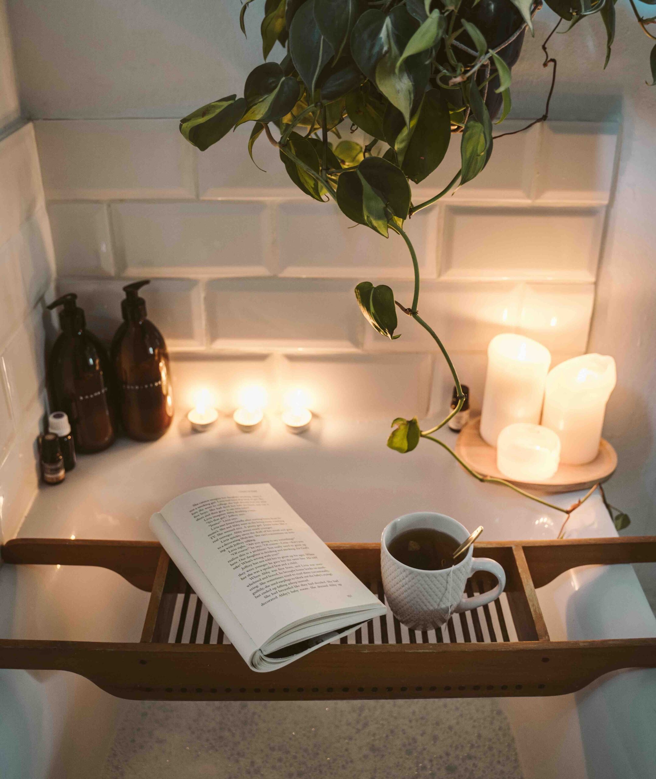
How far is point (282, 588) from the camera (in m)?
0.760
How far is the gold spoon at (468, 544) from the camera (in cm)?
74.0
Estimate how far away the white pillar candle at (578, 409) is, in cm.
102.2
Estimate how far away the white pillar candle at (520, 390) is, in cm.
104.9
